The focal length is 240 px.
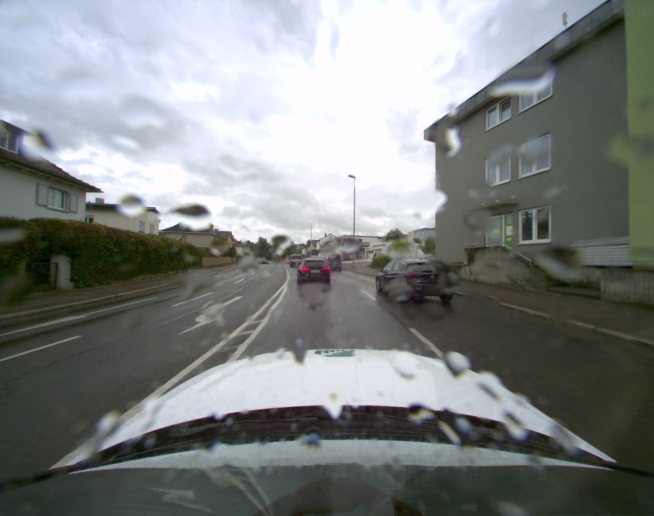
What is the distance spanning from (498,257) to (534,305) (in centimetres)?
543

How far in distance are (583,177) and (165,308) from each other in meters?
15.9

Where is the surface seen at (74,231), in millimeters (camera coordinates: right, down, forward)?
(-10646, -1037, 10124)

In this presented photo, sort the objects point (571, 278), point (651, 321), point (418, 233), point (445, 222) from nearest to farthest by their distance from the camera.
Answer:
1. point (651, 321)
2. point (571, 278)
3. point (445, 222)
4. point (418, 233)

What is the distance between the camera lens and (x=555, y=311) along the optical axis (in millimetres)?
5930

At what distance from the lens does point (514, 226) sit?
1219 centimetres

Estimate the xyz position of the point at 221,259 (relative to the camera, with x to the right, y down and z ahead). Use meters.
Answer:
(-15.56, 0.45, 34.51)

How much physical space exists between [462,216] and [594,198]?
6.06 metres

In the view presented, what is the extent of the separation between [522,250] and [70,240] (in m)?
20.0

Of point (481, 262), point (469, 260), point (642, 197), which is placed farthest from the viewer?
point (469, 260)

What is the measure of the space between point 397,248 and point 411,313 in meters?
46.0

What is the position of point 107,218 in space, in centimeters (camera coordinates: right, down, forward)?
(-2675, -451, 2916)

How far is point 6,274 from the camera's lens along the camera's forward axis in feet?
26.5

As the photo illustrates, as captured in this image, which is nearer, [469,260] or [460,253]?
[469,260]

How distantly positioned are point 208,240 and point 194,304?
153 feet

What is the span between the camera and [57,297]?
8.39 metres

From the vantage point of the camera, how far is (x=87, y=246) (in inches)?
423

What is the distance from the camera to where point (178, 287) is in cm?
1213

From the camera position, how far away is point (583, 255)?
9.31m

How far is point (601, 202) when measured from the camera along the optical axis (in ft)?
30.5

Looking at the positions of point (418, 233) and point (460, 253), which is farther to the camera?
point (418, 233)

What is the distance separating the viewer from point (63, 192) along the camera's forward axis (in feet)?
54.3
